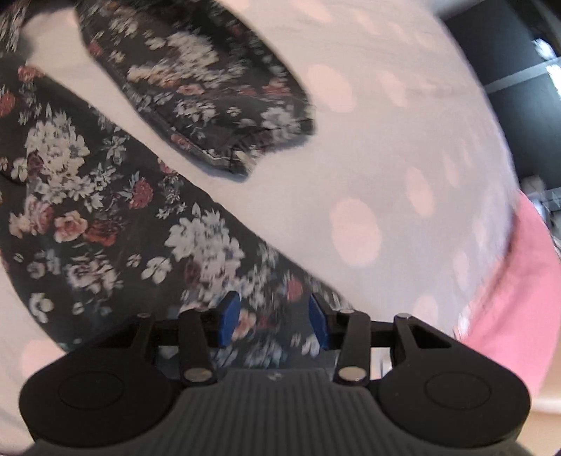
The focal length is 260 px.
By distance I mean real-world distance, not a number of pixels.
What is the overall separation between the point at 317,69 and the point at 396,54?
0.249m

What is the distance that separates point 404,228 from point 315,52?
24.8 cm

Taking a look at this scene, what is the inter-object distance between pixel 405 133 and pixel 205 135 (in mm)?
286

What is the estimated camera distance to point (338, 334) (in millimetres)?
89

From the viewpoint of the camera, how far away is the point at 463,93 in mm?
541

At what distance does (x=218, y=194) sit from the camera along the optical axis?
0.651ft

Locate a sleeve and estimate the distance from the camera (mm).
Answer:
(210, 91), 197 mm

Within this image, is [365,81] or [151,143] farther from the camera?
[365,81]

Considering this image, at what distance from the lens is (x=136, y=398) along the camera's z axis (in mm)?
43

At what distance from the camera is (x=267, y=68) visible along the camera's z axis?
0.716 ft

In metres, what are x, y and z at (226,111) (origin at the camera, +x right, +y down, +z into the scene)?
(-0.043, -0.104, 0.199)

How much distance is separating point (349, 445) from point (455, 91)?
772mm

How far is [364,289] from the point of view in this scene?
26.2 centimetres

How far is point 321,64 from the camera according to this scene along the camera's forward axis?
267 millimetres

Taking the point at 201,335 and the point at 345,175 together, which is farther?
the point at 345,175

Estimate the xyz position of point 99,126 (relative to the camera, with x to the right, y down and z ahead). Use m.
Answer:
(-0.134, -0.082, 0.151)

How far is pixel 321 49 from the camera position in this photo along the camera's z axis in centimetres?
27.2
